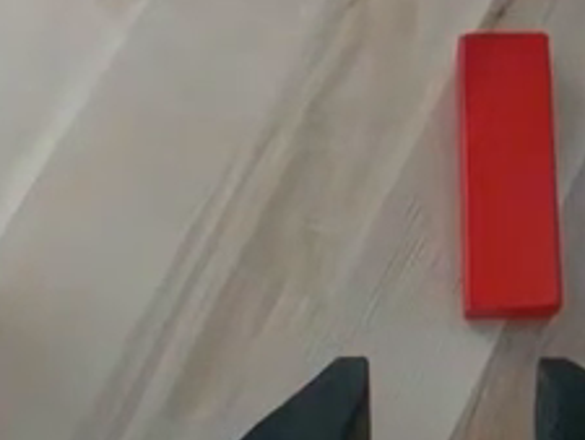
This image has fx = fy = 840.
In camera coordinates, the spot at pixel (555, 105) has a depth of two hundred thirty-four millimetres.
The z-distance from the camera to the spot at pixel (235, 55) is two hundred fifty-two millimetres.
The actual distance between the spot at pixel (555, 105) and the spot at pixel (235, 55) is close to ninety-four millimetres.
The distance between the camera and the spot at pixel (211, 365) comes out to two hundred twenty-seven millimetres.
